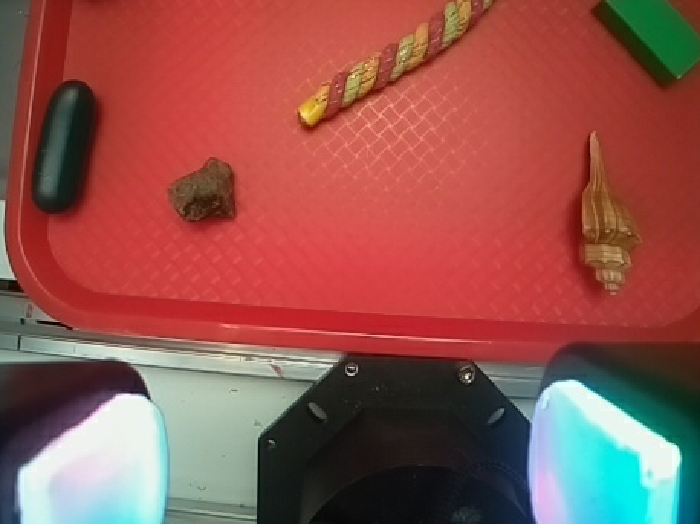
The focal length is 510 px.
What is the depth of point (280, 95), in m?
0.281
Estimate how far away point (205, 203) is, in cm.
25.7
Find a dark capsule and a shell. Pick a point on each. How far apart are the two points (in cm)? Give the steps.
Dark capsule: pixel (64, 145), depth ≈ 26.3 cm
Shell: pixel (604, 217), depth ≈ 25.4 cm
Gap across the image ≈ 28.4 cm
Depth gap = 26.3 - 25.4 = 0.9 cm
Straight-line distance = sqrt(gap across the image^2 + depth gap^2) = sqrt(28.4^2 + 0.9^2) = 28.4 cm
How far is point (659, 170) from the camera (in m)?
0.275
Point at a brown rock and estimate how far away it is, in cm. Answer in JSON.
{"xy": [205, 188], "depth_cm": 25.2}
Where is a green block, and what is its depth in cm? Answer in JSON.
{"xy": [650, 26], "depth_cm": 26.8}
